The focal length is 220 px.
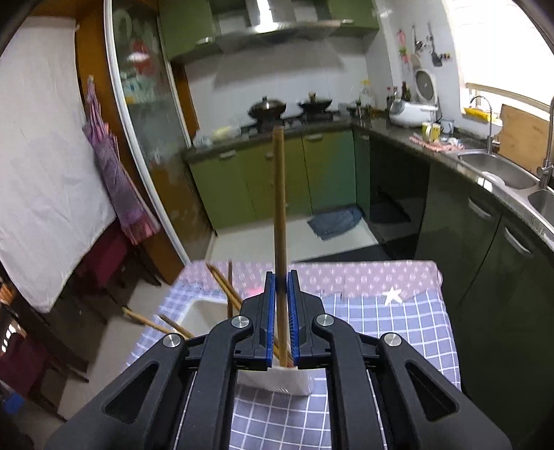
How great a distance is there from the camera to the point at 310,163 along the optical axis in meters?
1.60

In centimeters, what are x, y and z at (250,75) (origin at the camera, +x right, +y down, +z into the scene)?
(-23.8, -136.4, 165.2)

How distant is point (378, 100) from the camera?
1.64 m

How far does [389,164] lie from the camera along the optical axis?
3.521 feet

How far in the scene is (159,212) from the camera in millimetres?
1103

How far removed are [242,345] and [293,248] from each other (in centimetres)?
158.7

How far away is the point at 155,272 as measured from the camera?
1.49 metres

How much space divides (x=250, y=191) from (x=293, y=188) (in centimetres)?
34.7

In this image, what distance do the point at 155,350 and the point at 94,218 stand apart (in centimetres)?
124.8

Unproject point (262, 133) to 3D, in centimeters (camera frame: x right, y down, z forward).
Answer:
(-10.8, -68.4, 153.6)

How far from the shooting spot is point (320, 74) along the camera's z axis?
167.2 cm

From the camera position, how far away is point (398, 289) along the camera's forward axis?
0.36 meters

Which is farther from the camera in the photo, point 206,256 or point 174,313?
point 206,256

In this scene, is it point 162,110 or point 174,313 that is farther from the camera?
point 162,110

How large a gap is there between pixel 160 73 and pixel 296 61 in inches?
46.92

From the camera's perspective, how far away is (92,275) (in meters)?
0.92

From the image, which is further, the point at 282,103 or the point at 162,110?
the point at 282,103
